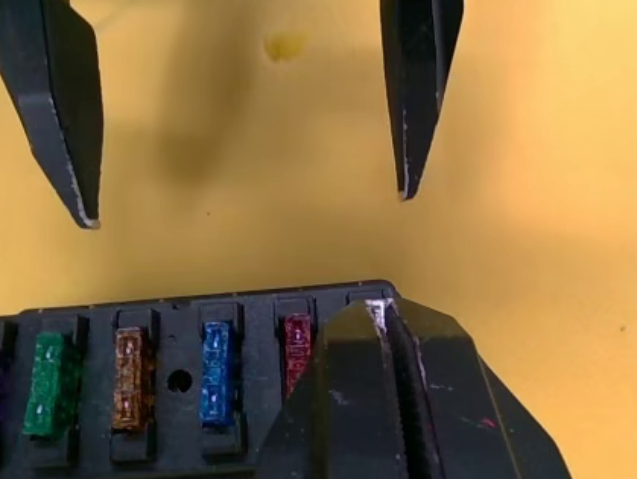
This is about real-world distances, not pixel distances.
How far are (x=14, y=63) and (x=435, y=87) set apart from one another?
88 millimetres

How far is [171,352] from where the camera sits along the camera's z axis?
4.56 inches

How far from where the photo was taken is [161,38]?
7.25 inches

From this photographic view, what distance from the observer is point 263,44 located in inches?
7.18

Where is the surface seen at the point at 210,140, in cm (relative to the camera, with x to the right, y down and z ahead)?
(-3.0, -2.8, 16.8)

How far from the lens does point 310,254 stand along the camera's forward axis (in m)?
0.152

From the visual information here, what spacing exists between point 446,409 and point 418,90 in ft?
0.262

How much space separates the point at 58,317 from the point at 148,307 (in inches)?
0.71

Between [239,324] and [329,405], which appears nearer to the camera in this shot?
[329,405]

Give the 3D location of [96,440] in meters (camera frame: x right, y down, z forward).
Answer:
(-0.041, 0.037, 0.110)

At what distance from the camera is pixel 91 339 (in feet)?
0.388

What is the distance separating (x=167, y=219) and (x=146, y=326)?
48 millimetres

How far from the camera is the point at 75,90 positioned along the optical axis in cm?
13.2

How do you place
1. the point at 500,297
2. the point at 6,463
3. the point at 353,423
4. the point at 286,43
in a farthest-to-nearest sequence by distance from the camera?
the point at 286,43 → the point at 500,297 → the point at 6,463 → the point at 353,423

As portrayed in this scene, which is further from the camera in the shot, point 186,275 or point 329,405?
point 186,275

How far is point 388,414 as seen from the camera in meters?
0.064

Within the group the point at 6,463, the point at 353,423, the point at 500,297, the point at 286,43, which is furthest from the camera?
the point at 286,43

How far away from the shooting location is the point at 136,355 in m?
0.110

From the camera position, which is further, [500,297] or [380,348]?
[500,297]

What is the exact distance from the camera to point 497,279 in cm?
14.6

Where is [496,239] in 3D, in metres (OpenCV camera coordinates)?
(0.045, 0.000, 0.150)

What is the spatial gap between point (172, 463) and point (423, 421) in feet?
0.195
